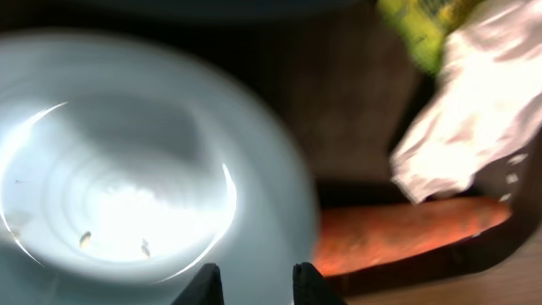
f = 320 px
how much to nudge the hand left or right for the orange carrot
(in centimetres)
For the orange carrot: 4.9 cm to the right.
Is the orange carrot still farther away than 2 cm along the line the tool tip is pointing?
yep
